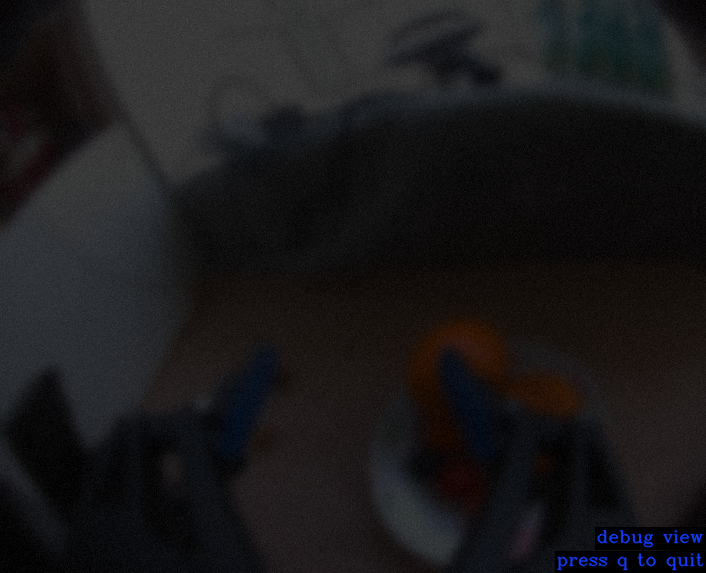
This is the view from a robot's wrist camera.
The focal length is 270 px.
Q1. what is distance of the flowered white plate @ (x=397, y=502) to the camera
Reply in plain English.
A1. The depth is 0.140 m.

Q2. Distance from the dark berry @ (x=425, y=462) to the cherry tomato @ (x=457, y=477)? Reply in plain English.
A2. ~0.027 m

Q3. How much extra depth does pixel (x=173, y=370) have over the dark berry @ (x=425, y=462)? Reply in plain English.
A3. That's about 0.214 m.

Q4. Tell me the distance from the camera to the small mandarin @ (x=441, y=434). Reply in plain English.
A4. I'd say 0.161 m.

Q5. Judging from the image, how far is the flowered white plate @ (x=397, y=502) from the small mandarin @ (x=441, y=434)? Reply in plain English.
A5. Roughly 0.061 m.

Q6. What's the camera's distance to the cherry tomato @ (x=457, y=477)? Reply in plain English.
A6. That's 0.135 m.

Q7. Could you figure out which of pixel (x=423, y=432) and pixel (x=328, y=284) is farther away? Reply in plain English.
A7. I think pixel (x=328, y=284).

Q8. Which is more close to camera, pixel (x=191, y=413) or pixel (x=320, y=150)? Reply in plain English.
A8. Pretty sure it's pixel (x=191, y=413).

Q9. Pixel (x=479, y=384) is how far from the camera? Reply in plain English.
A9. Its depth is about 0.082 m.

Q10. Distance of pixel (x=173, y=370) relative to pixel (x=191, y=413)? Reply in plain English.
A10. ~0.415 m

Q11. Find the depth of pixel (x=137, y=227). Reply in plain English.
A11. Roughly 0.340 m.

